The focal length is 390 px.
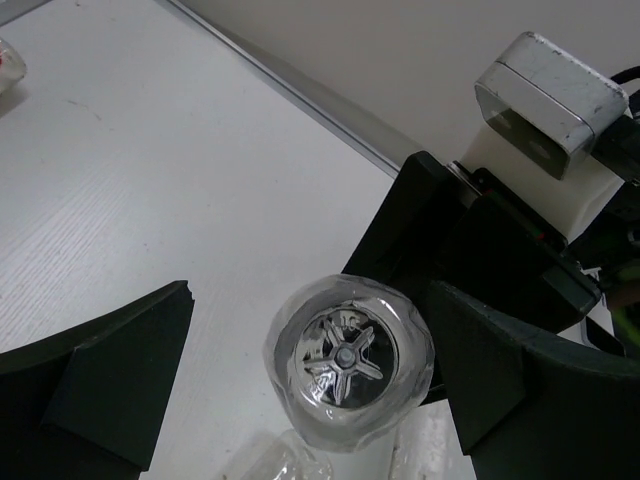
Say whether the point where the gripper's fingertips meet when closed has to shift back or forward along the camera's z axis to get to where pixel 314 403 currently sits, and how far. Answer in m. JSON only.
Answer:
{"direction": "back", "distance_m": 0.027}

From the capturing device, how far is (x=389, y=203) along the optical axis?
0.19 m

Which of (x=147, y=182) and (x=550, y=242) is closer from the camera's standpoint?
(x=550, y=242)

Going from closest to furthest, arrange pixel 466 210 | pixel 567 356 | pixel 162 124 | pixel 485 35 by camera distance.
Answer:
pixel 567 356 < pixel 466 210 < pixel 162 124 < pixel 485 35

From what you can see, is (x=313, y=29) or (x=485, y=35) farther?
(x=313, y=29)

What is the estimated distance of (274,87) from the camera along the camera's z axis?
0.70m

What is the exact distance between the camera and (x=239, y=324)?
1.570ft

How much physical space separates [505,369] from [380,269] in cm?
11.6

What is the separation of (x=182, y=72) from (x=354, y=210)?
0.35 meters

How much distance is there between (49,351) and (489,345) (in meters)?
0.10

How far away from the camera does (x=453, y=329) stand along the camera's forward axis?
11.9 cm

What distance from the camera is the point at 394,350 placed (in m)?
0.13

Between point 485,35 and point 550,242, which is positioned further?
point 485,35

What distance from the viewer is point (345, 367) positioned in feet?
0.42

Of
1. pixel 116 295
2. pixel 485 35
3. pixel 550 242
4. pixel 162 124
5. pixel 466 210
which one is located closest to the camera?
pixel 550 242

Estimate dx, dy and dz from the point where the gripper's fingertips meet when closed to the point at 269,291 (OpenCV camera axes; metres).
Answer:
(-0.065, 0.045, 0.370)

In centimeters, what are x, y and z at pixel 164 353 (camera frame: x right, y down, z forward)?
(-5.1, 3.5, 12.6)

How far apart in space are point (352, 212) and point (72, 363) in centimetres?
59.9

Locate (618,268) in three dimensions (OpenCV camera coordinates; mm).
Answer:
(190, 15, 249)

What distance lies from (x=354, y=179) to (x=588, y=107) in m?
0.59

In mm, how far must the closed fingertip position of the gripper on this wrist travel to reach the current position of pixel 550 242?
104

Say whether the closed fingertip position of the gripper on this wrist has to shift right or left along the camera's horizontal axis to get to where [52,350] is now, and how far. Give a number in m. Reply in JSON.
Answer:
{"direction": "left", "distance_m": 0.052}

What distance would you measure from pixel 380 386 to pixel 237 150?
519 millimetres

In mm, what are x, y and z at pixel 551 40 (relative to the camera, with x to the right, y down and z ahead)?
(352, -316, 596)

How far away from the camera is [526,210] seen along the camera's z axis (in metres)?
0.17

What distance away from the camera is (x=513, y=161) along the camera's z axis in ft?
0.54

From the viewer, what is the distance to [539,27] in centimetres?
59.0
